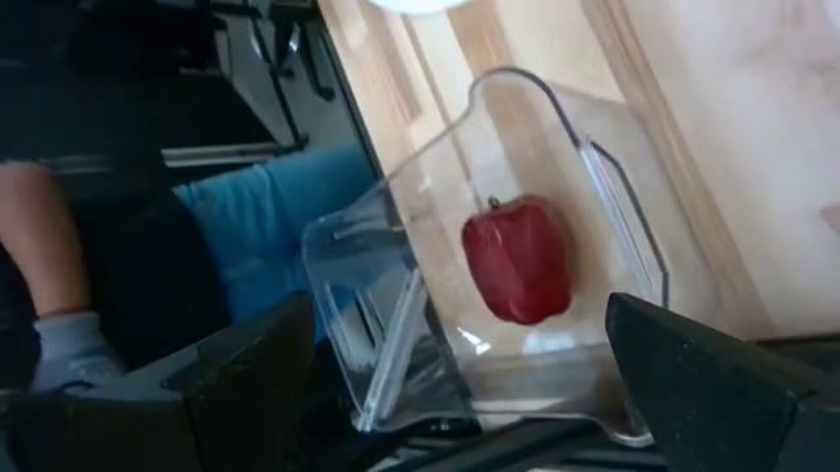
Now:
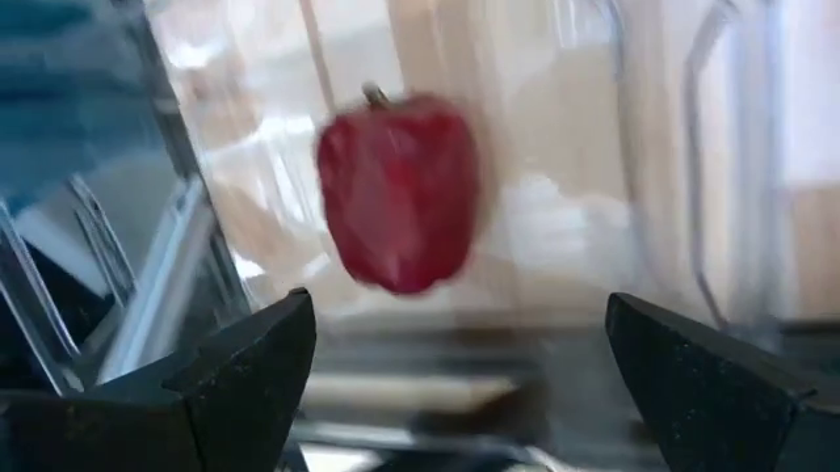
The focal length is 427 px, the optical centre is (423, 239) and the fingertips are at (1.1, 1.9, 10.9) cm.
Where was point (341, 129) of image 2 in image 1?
[470, 225]
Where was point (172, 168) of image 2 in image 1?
[405, 266]
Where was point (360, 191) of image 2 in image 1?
[485, 258]
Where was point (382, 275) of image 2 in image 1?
[511, 314]
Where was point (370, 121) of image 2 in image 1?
[486, 217]
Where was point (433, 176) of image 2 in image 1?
[519, 244]
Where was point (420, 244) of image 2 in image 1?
[520, 286]
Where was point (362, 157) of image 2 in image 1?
[483, 240]
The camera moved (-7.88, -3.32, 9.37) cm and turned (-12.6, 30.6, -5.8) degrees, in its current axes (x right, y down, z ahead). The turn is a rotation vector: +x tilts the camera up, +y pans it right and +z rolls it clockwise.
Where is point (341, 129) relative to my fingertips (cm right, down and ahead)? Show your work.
In image 1: (470, 225)
Lens distortion: small
Without the rotation = (470, 225) rotated by (12.6, -30.6, 5.8) degrees = (234, 113)
Shift in x = 234 - 341 = -107 px
Pixels from centre = 234 - 423 = -189 px
Depth = (focal length * move right - pixels from centre * move ahead) / shift = (427 * (-7.88) - (-189) * 9.37) / (-107) = (-3364.76 - (-1770.93)) / (-107) = -1593.83 / (-107) = 14.9 cm
Right of the camera = (x - centre x) * depth / focal length = (341 - 423) * 14.9 / 427 = -2.9 cm
Down from the camera = (y - centre y) * depth / focal length = (129 - 239) * 14.9 / 427 = -3.8 cm
Offset = (right, down, depth) - fingertips = (-2.9, -3.8, 14.9) - (1.1, 1.9, 10.9) = (-4.0, -5.7, 4.0) cm
Between the fingers? no
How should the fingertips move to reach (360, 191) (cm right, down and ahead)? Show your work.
In image 1: (485, 258)
Lens distortion: small
Without the rotation = (485, 258) rotated by (12.6, -30.6, 5.8) degrees = (249, 153)
Shift in x = 249 - 360 = -111 px
Pixels from centre = 249 - 423 = -174 px
Depth = (focal length * move right - pixels from centre * move ahead) / shift = (427 * (-7.88) - (-174) * 9.37) / (-111) = (-3364.76 - (-1630.38)) / (-111) = -1734.38 / (-111) = 15.6 cm
Right of the camera = (x - centre x) * depth / focal length = (360 - 423) * 15.6 / 427 = -2.3 cm
Down from the camera = (y - centre y) * depth / focal length = (191 - 239) * 15.6 / 427 = -1.8 cm
Offset = (right, down, depth) - fingertips = (-2.3, -1.8, 15.6) - (1.1, 1.9, 10.9) = (-3.4, -3.7, 4.7) cm
Between the fingers? no
